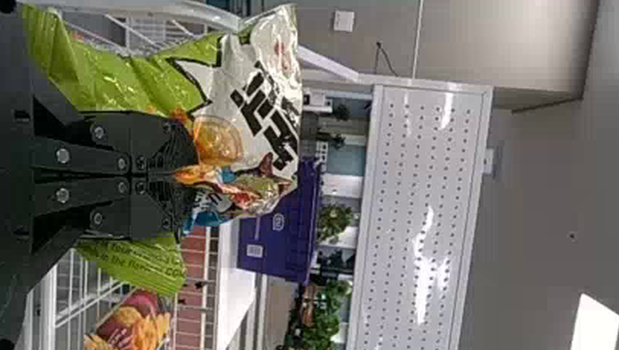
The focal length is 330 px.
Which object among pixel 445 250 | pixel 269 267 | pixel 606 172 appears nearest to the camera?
pixel 445 250

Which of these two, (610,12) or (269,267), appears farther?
(610,12)

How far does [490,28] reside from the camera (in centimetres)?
202.3

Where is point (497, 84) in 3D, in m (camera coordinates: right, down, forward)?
(1.175, -0.567, 2.046)

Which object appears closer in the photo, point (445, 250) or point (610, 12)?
point (445, 250)

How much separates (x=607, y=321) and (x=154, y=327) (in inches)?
85.64

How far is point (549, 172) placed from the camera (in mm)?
2259

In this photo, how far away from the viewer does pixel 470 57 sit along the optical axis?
2.048m

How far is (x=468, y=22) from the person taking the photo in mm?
2032

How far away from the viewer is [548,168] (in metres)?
2.276

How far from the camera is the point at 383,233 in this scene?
0.576 metres

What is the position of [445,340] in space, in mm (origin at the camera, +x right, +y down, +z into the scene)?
(245, 298, 589)

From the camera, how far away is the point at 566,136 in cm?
212.2

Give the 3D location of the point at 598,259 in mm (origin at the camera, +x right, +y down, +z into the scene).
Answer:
(1572, 461, 1779)

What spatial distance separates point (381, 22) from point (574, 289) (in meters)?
1.995

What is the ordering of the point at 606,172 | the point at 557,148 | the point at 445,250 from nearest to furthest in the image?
the point at 445,250 < the point at 606,172 < the point at 557,148

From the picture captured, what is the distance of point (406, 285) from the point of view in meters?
0.584

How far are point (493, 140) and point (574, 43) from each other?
1.247 metres

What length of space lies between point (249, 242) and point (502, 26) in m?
1.977

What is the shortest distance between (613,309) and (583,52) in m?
1.473

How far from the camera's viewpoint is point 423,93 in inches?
21.31

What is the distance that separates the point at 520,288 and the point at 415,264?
8.076ft

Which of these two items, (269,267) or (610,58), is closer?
(269,267)
